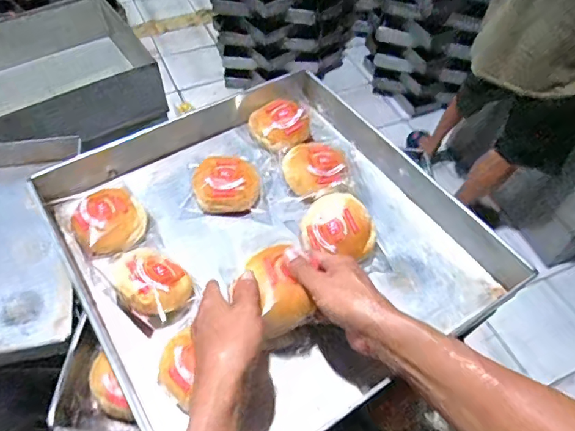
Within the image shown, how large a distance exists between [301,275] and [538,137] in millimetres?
1238

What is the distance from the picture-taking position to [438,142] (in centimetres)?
209.2

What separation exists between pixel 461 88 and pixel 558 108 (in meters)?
0.616

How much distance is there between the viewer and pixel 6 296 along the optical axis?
79.7 centimetres

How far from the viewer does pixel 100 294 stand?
571 mm

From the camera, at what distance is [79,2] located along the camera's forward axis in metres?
1.691

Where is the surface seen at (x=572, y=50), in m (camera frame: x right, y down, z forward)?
(0.666, -0.385, 1.137)

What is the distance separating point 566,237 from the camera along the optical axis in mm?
1595

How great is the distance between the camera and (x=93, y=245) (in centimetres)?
57.0

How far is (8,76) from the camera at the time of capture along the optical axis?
1.572 metres

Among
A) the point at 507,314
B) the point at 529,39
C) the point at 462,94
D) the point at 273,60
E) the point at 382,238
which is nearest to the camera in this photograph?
the point at 382,238

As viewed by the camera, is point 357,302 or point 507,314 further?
point 507,314

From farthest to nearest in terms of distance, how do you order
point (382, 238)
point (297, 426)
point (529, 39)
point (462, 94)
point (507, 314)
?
point (462, 94)
point (507, 314)
point (529, 39)
point (382, 238)
point (297, 426)

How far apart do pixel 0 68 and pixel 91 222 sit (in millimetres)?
1315

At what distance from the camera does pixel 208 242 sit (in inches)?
24.62

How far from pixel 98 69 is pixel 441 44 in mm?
1313

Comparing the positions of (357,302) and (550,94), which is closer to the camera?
(357,302)

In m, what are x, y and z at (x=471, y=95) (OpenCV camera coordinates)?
(0.716, -0.469, 1.882)

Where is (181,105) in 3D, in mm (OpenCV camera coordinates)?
(-489, -510, 2170)

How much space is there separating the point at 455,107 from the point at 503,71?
25.60 inches

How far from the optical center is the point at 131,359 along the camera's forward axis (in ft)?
1.730

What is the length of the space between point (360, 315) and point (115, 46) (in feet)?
5.479
